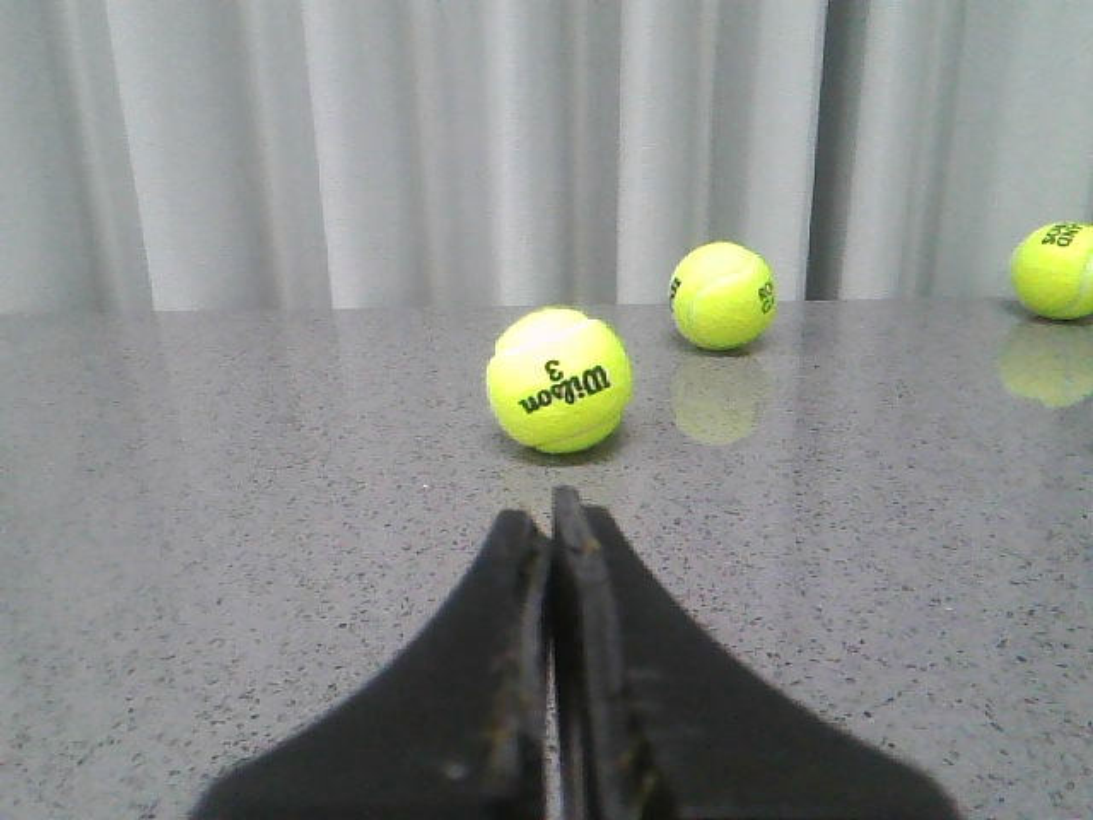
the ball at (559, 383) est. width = 0.065 m
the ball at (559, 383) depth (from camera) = 0.358 m
